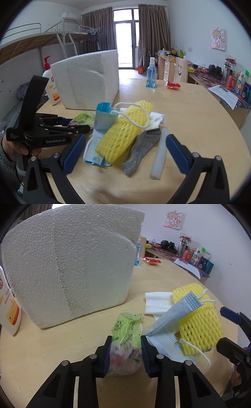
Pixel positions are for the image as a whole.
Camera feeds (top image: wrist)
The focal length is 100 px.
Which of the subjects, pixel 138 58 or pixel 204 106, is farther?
pixel 138 58

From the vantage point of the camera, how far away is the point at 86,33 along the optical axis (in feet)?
6.36

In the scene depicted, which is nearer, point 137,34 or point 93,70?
point 93,70

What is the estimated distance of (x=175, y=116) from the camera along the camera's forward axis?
239 millimetres

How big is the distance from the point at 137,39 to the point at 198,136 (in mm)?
3759

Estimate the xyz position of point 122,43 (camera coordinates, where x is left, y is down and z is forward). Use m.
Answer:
(0.122, -2.418, 3.085)

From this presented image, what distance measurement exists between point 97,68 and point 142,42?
3443 mm

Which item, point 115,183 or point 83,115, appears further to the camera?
point 83,115

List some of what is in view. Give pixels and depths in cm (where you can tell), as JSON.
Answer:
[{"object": "grey sock", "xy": [139, 150], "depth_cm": 15.0}, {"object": "yellow foam net", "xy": [125, 130]}]

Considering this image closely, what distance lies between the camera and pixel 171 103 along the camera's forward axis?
0.29 meters

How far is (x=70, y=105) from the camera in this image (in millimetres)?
275

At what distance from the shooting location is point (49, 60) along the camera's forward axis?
71.88 inches

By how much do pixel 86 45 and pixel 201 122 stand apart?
4.22 m

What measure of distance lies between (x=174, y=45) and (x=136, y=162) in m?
3.23

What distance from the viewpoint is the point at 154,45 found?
2764mm

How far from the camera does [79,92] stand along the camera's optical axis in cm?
24.1

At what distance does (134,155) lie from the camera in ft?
0.44

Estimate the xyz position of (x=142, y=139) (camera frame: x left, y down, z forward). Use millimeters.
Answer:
(-29, 56, 158)
